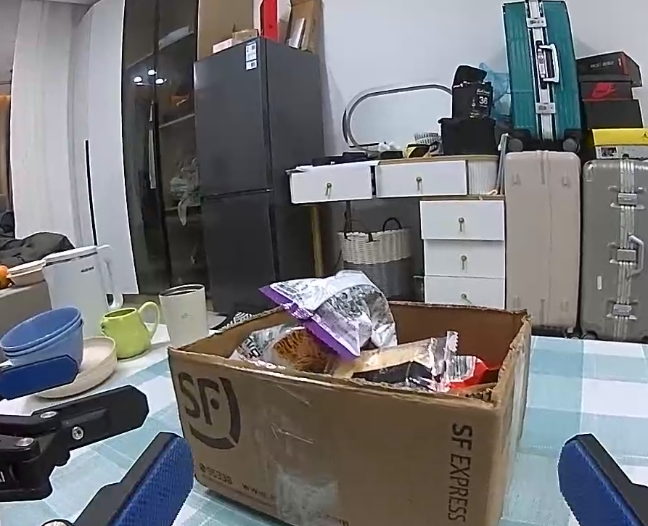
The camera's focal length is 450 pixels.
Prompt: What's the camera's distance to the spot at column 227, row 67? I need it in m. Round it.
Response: 2.86 m or so.

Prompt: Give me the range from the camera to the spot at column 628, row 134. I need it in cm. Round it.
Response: 181 cm from the camera.

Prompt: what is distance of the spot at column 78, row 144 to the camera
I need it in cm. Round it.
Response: Roughly 382 cm from the viewpoint.

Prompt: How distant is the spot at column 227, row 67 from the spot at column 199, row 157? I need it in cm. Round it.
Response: Close to 68 cm.

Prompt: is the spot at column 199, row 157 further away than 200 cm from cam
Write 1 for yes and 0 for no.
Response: 1

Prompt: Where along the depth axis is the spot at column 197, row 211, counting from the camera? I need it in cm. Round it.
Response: It's roughly 341 cm from the lens.

